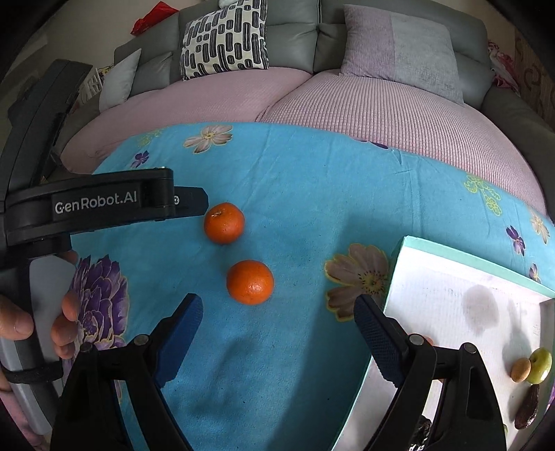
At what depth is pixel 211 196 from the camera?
231 millimetres

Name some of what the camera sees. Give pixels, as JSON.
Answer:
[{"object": "tray", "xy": [468, 263]}]

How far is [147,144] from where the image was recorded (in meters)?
0.330

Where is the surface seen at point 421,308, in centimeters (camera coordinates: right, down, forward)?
(11.6, 5.6, 13.4)

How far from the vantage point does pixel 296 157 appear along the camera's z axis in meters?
0.249

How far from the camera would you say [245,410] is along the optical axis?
4.48 inches

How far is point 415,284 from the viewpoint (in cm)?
14.6

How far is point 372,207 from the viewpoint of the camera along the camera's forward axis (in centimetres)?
19.8

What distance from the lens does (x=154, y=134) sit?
351mm

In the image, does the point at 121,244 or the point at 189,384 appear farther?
the point at 121,244

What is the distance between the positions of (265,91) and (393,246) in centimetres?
51.2

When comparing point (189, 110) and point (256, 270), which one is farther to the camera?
point (189, 110)

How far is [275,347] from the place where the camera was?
140mm

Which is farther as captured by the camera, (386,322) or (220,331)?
(220,331)

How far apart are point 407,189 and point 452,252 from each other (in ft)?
0.331

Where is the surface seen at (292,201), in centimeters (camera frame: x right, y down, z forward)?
(1.7, -3.8, 21.3)

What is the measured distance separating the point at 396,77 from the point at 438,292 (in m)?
0.603

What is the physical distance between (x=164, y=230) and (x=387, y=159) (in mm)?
284
